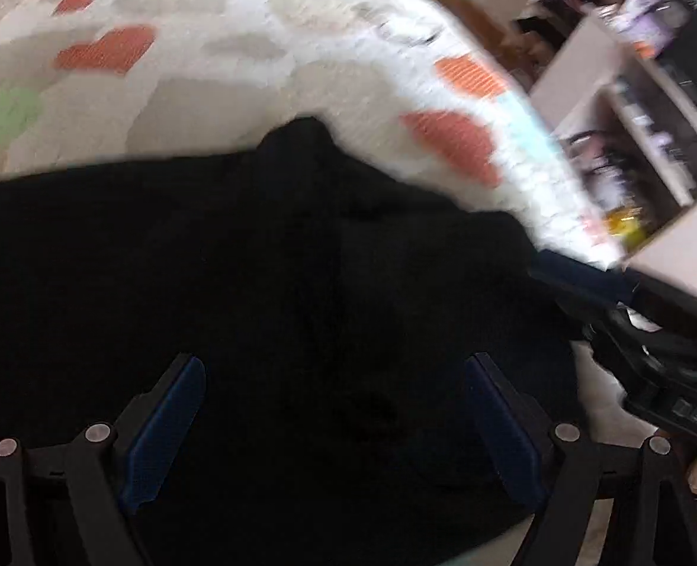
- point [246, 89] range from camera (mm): 224
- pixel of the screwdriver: screwdriver not visible
